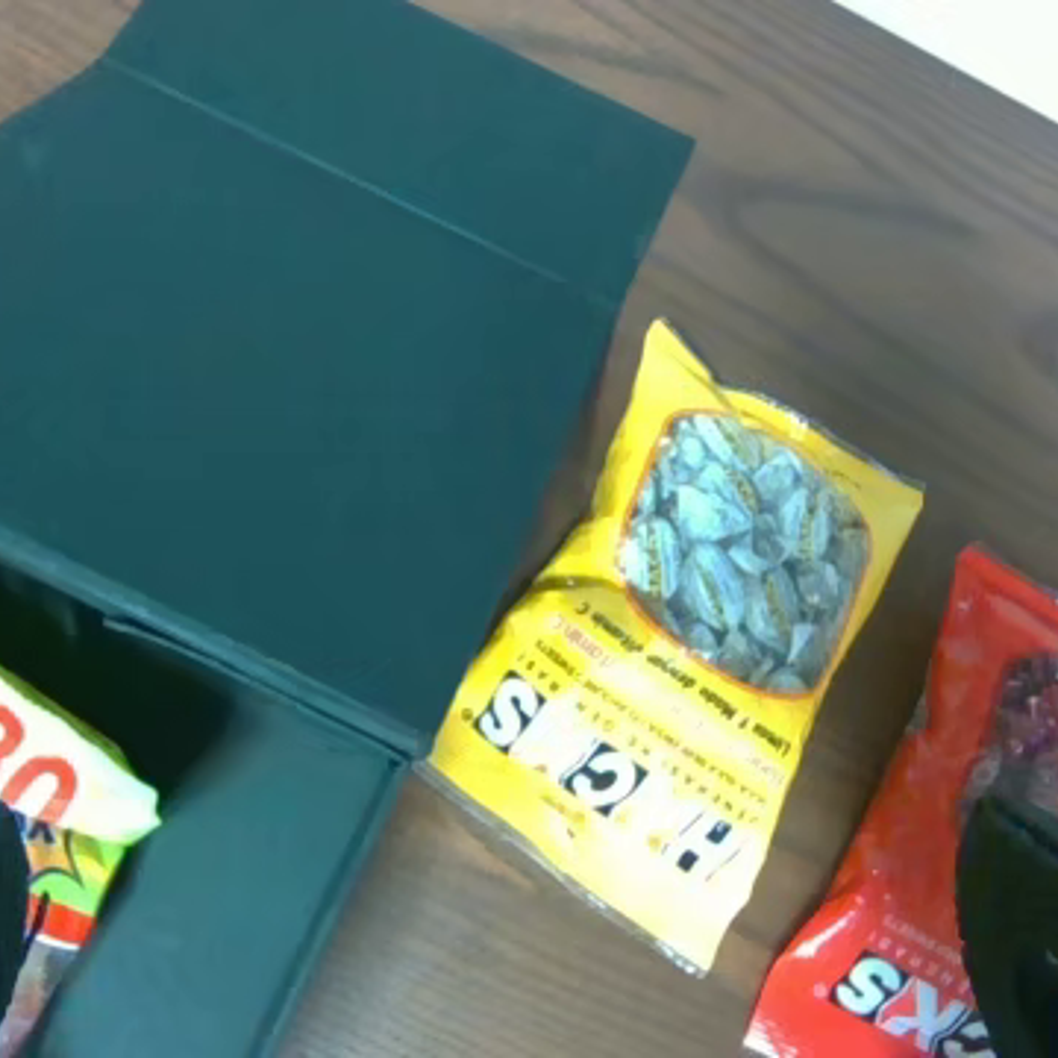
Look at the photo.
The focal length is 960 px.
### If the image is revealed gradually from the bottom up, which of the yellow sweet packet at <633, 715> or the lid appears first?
The yellow sweet packet

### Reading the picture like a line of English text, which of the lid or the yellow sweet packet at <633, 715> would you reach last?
The yellow sweet packet

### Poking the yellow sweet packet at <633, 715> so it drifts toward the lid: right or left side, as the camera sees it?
Right

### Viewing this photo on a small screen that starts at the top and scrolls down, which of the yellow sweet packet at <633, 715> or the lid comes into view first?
The lid

